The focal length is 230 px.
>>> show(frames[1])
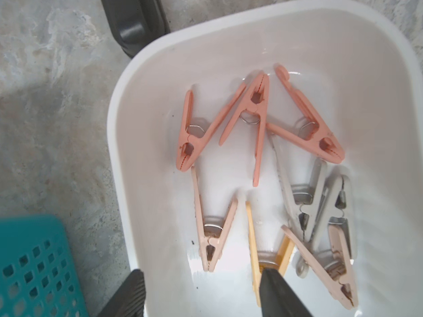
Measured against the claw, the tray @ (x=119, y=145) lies left.
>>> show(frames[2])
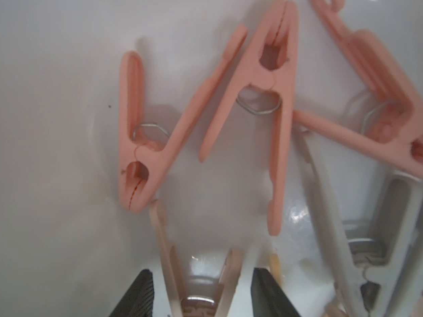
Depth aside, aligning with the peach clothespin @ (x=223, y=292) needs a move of 0.009 metres right and 0.012 metres down.
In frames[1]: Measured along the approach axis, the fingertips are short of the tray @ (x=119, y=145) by 0.057 metres.
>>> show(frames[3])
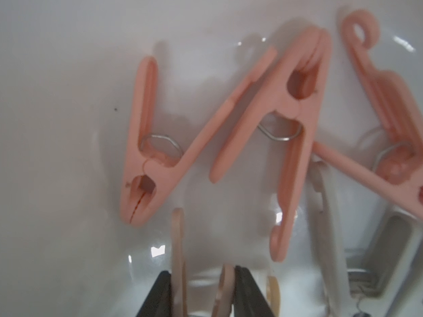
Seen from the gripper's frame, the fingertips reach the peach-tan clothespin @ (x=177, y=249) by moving 0.010 metres left, 0.014 metres up and 0.001 metres forward.
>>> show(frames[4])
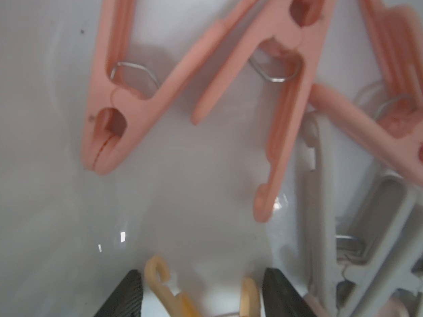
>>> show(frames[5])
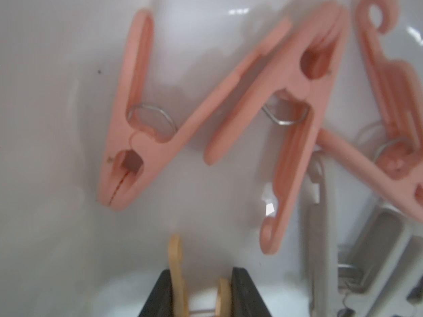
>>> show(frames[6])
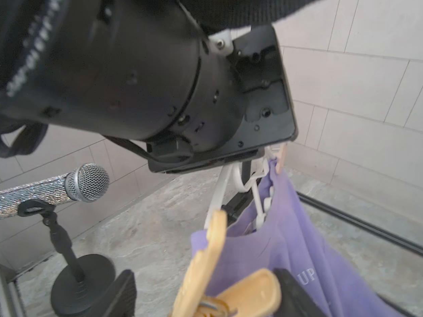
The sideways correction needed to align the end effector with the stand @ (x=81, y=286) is 0.231 metres left.
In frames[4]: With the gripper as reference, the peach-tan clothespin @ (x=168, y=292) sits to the left.
